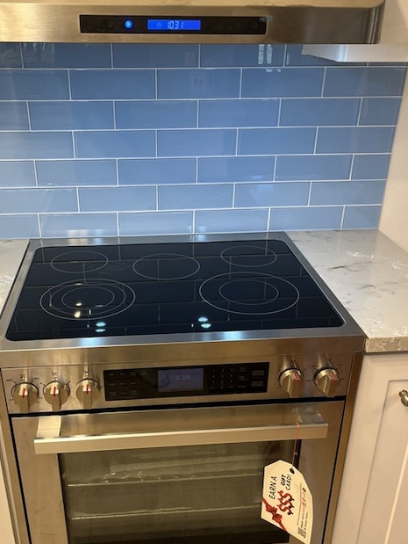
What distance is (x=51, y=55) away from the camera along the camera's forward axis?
1.60m

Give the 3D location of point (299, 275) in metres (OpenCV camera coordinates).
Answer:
(0.26, 0.01, 1.58)

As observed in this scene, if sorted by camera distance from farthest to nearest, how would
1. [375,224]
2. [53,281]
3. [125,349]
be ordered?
[375,224]
[53,281]
[125,349]

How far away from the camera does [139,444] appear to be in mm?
1250

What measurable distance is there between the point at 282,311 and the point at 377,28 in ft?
2.14

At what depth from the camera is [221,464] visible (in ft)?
4.62

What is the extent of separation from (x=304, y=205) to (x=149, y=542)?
112cm

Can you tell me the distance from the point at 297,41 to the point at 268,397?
0.78 metres

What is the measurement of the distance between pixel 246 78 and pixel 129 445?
42.9 inches

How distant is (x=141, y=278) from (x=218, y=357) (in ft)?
1.36

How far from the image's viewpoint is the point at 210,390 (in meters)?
1.28

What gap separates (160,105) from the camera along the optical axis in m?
1.69

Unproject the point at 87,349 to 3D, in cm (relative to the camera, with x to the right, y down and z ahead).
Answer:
(-25, 17, 119)

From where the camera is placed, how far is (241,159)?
1.78 metres

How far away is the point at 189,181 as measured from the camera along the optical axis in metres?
1.78

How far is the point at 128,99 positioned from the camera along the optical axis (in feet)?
5.48

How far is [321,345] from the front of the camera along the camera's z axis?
127cm

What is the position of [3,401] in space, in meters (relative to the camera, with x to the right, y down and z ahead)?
(-0.45, 0.29, 1.23)

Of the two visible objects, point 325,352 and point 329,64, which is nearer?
point 325,352

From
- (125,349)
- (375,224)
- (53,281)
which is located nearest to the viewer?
(125,349)

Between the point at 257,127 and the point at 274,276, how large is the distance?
48 centimetres

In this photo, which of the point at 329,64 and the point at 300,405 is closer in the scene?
the point at 300,405

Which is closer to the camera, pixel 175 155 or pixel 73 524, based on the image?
pixel 73 524
